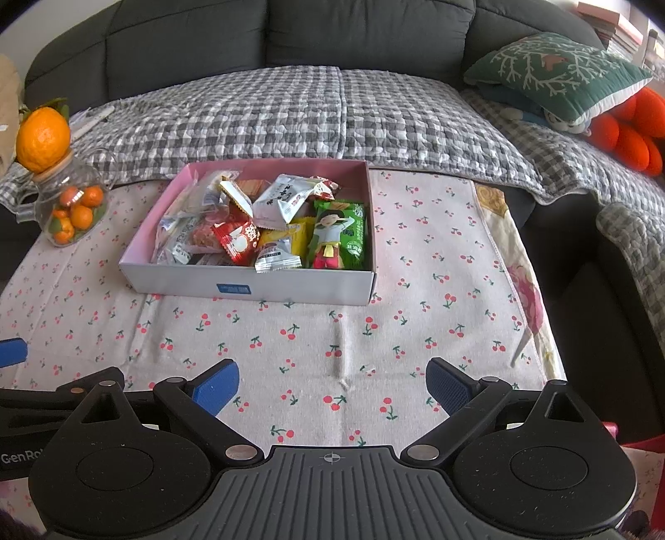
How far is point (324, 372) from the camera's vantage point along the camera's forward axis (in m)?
0.24

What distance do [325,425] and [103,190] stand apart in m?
0.47

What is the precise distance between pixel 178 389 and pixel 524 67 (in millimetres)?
781

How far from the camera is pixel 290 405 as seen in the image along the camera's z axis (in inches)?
8.76

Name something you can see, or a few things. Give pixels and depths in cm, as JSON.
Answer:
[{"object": "green packet", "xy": [339, 235], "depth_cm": 27.5}]

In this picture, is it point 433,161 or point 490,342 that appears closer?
point 490,342

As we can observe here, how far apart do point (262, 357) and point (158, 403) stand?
17.9cm

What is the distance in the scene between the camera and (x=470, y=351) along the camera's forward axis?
0.25m

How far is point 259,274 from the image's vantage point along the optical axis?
25.5 centimetres

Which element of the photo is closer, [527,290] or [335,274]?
[335,274]

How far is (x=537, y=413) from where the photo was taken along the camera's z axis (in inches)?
2.41

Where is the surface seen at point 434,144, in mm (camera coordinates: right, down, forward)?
(148, -208, 402)

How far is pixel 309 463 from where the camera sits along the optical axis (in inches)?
2.09

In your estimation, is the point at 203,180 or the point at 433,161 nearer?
the point at 203,180

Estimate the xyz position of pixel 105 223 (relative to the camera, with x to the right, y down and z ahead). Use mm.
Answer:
(-351, -98, 377)

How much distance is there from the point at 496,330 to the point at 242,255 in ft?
0.82

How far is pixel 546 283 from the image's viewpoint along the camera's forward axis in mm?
520

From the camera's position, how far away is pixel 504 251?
334 millimetres
